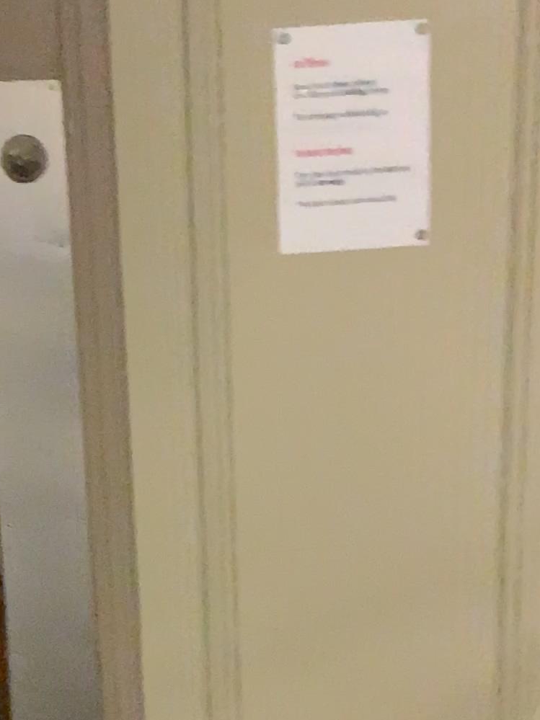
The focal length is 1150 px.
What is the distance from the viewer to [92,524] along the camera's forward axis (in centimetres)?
164

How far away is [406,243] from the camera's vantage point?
1635mm

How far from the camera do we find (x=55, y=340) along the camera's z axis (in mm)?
1590

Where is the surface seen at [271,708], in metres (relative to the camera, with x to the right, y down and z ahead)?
(0.00, 0.53, 1.74)

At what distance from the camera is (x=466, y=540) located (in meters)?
1.72

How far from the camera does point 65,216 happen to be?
61.5 inches

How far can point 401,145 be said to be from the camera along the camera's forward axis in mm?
1609

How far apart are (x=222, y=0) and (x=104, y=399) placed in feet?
1.84

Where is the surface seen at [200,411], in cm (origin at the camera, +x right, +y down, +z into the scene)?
(-10, 7, 164)

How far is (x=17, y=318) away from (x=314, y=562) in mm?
564

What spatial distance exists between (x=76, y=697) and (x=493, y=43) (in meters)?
1.10

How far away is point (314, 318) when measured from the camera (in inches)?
64.6

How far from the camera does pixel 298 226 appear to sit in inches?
63.6

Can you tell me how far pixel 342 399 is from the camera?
5.46 feet

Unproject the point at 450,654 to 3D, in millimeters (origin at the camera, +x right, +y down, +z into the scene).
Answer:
(274, 449, 1753)
